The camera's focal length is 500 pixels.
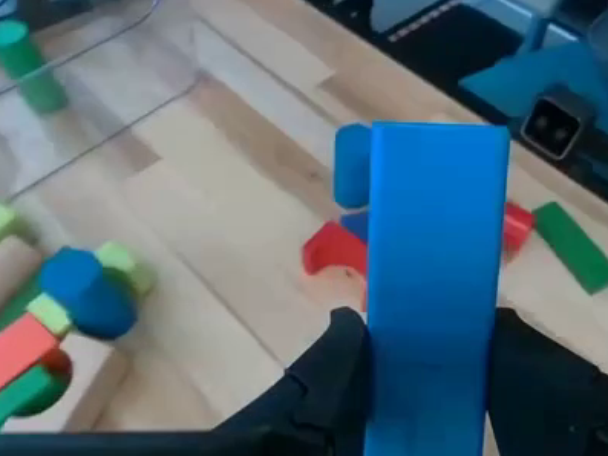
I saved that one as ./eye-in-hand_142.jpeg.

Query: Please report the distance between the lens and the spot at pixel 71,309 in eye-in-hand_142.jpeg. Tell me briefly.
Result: The spot at pixel 71,309 in eye-in-hand_142.jpeg sits about 29.2 cm away.
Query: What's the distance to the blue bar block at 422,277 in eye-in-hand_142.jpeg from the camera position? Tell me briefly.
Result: That's 8.8 cm.
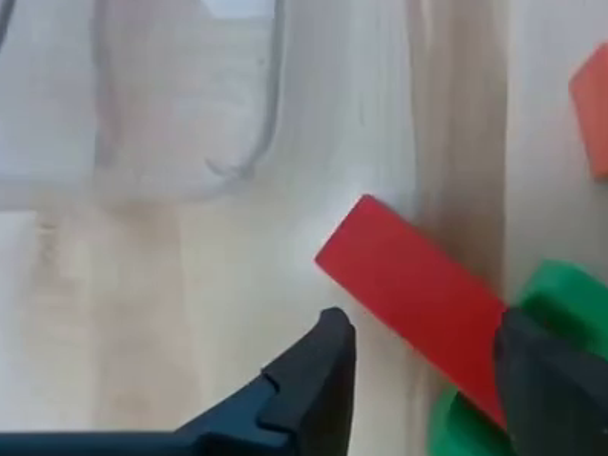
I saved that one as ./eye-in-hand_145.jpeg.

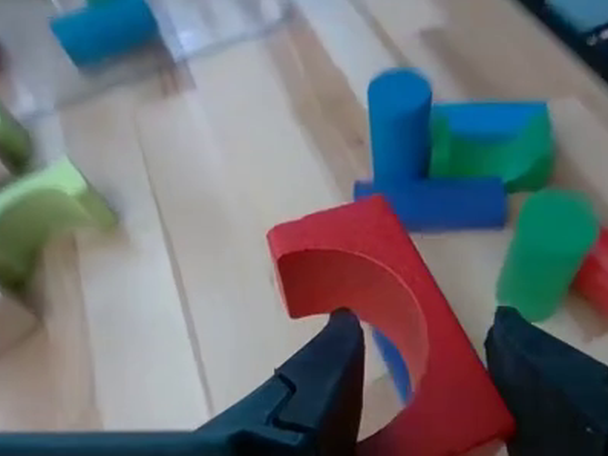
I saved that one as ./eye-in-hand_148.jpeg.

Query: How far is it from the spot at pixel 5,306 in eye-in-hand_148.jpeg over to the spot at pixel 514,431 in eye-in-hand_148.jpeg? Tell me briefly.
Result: My estimate is 22.9 cm.
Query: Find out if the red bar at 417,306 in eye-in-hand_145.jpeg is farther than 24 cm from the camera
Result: No.
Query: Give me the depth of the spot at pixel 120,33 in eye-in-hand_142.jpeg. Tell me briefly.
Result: I'd say 37.4 cm.
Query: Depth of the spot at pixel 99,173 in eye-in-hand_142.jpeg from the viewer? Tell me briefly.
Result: 40.8 cm, roughly.
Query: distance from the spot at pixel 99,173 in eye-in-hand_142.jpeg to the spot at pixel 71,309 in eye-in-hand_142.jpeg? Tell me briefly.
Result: About 14.8 cm, straight-line.
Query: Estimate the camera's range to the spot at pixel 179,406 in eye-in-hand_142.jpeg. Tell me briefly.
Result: About 30.0 cm.
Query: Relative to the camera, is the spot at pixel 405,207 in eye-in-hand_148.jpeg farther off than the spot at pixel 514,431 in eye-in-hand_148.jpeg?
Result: Yes.
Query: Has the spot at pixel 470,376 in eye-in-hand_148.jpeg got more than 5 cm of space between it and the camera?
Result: Yes.
